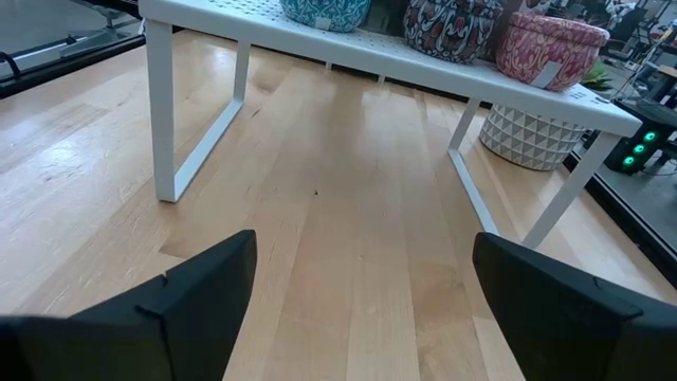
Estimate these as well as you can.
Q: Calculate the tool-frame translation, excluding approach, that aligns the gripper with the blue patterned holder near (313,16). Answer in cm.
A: Left: 2.5 centimeters, up: 8.2 centimeters
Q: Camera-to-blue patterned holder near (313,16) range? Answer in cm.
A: ~21.1 centimeters
